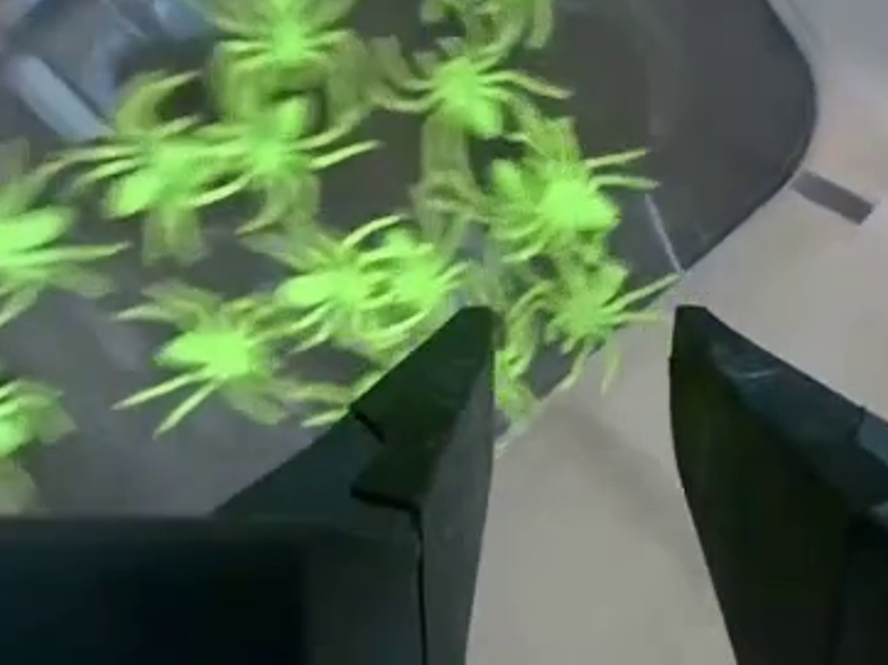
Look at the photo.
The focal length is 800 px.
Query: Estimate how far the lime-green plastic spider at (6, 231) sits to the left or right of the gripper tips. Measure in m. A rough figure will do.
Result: Left: 0.10 meters
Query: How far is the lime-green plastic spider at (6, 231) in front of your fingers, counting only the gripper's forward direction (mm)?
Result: 32 millimeters
